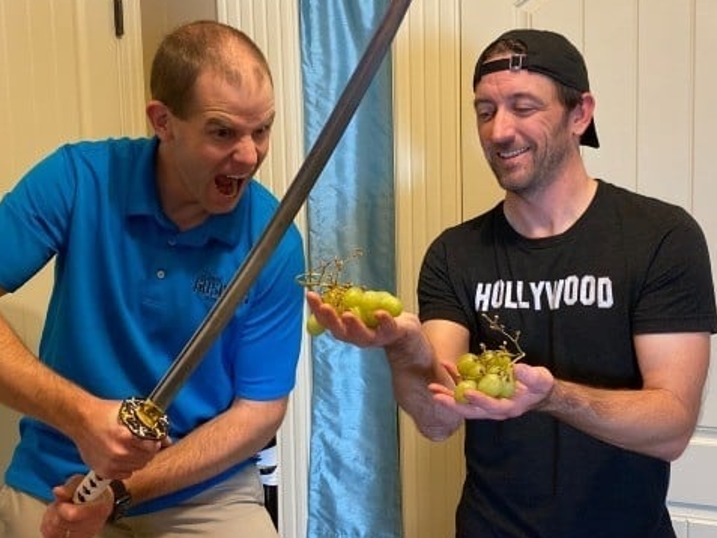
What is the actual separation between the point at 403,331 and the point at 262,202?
1.42ft

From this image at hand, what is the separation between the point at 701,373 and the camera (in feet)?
4.27

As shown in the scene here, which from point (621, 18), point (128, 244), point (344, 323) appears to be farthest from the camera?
point (621, 18)

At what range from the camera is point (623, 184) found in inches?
70.9

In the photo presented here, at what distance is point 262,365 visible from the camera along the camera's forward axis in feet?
4.70

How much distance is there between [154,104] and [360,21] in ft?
2.46

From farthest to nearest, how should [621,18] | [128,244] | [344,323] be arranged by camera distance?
[621,18]
[128,244]
[344,323]

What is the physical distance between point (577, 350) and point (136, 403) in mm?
688

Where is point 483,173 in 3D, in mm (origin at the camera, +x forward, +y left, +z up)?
(1896, -274, 210)

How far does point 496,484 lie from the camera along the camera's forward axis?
4.63ft

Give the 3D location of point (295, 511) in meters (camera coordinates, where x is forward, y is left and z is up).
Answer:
(2.14, 0.15, -0.59)

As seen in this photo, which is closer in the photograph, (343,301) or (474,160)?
(343,301)

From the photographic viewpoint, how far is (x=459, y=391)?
1.10 meters

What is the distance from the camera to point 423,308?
149 cm

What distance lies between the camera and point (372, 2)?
1.95 meters

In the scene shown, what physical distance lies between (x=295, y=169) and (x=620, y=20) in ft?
2.62

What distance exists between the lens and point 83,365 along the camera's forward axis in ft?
4.57

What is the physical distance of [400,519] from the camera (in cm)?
204

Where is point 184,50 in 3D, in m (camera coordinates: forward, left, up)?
(1.32, 0.27, 0.33)

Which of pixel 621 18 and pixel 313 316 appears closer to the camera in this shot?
pixel 313 316

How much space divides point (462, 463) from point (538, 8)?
1.01m

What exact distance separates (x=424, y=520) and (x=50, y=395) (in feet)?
3.62
